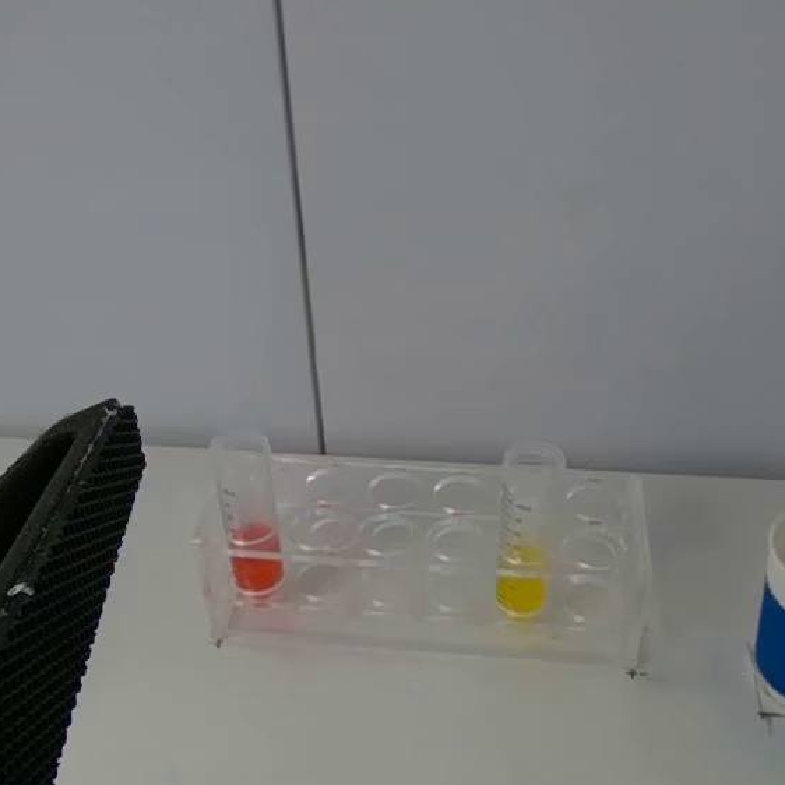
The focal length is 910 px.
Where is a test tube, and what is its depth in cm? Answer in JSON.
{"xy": [534, 465], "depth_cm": 46.2}
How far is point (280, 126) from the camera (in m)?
0.523
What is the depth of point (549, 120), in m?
0.507
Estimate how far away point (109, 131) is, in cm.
53.4
